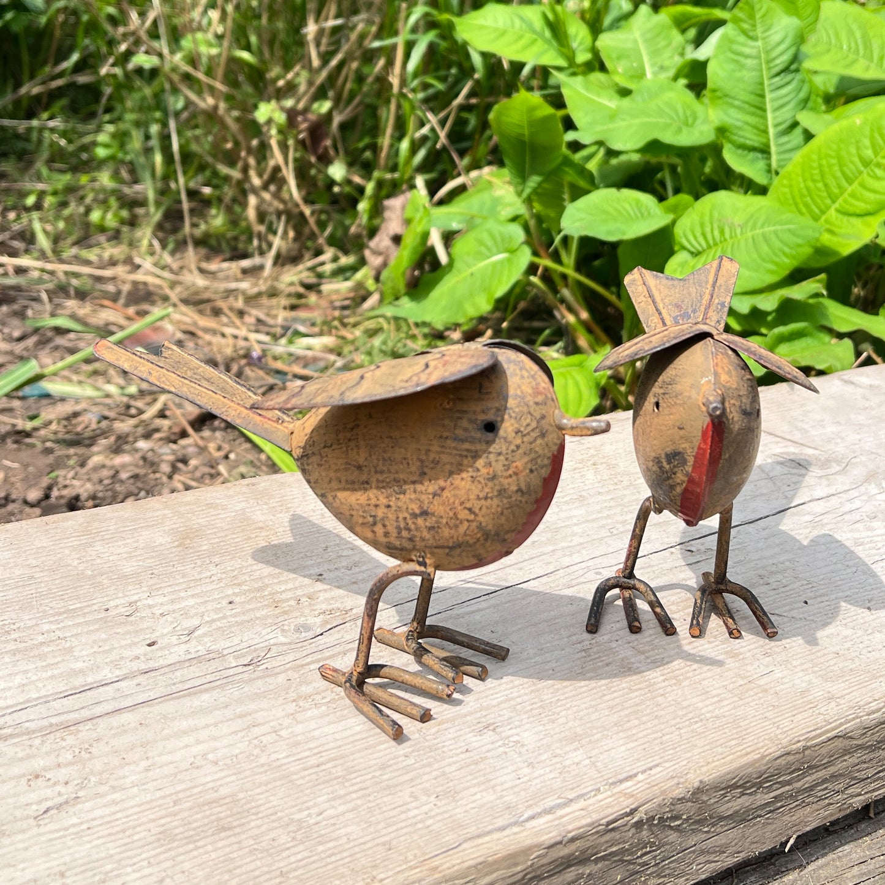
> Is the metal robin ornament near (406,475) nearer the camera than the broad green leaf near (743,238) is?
yes
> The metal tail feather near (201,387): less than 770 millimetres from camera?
yes
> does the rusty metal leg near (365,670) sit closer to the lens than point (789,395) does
yes
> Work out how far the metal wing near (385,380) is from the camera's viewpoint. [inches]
roughly 14.7 inches
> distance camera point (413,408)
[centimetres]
roughly 38.2 centimetres
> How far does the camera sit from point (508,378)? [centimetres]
roughly 38.1 centimetres
